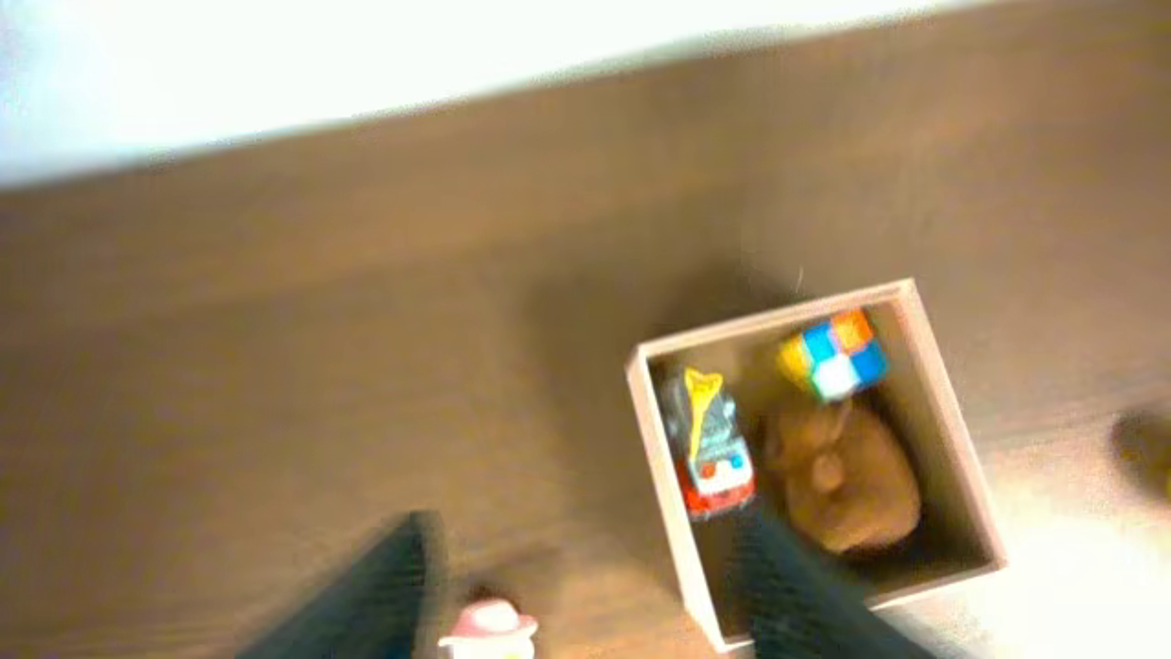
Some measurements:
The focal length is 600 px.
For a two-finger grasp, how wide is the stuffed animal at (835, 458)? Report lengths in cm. 9 centimeters
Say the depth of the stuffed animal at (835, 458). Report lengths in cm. 40 centimeters
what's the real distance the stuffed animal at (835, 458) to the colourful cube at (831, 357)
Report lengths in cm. 8 centimeters
